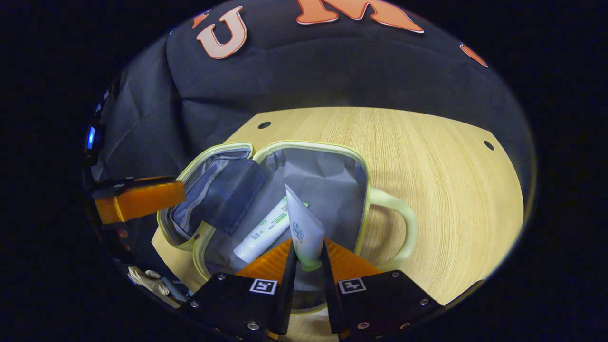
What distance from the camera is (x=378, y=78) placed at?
13.15 inches

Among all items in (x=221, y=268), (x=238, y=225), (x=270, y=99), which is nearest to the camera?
(x=221, y=268)

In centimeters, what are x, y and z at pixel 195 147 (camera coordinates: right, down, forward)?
(-61.1, -25.2, 72.2)

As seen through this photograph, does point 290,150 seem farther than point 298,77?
No

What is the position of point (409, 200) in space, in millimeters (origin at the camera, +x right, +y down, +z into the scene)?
(192, 29, 235)

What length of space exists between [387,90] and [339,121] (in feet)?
0.720

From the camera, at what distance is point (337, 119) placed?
17.72 inches

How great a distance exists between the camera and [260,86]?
1.628 feet

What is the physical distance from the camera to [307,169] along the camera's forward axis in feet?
0.961

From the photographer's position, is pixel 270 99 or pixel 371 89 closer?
pixel 371 89

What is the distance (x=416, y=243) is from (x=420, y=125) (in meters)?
0.400

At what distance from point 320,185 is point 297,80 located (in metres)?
0.454

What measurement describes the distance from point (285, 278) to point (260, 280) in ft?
0.057

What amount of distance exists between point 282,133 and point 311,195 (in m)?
0.306

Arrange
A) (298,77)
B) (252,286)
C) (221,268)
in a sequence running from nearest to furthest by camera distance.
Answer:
(252,286) < (221,268) < (298,77)

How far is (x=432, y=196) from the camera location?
0.730 ft

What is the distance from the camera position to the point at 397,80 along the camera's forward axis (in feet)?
1.023

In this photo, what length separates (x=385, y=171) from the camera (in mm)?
288

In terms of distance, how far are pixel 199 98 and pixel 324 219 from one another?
30.50 inches

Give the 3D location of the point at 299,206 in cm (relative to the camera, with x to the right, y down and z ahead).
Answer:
(-0.2, 1.8, 11.8)

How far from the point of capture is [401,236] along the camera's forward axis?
201 mm

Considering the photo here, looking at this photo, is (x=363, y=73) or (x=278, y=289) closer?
(x=278, y=289)

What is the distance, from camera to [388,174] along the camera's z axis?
28.1 cm
